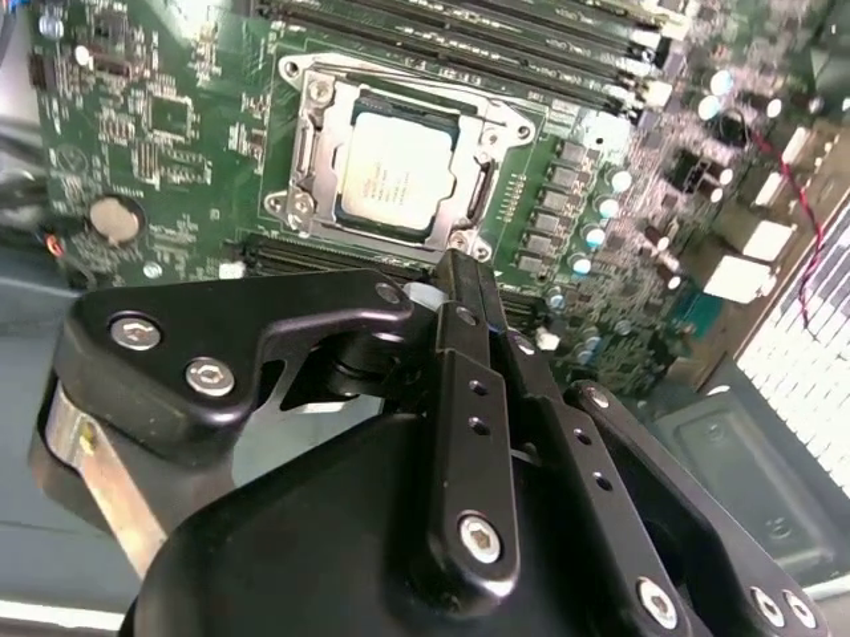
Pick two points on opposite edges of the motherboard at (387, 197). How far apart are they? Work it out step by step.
True size ≈ 31.2 cm
Endpoints: (51, 197), (790, 197)
Size in the image = 790 - 51 = 739 px
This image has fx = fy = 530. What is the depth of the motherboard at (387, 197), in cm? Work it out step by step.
Depth = focal length * true size / size in the image = 530 * 31.2 / 739 = 22.4 cm
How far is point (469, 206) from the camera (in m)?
0.225
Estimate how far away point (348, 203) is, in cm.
22.1
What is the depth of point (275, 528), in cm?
6.0
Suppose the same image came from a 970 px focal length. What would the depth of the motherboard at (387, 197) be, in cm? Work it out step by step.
Depth = focal length * true size / size in the image = 970 * 31.2 / 739 = 41.0 cm
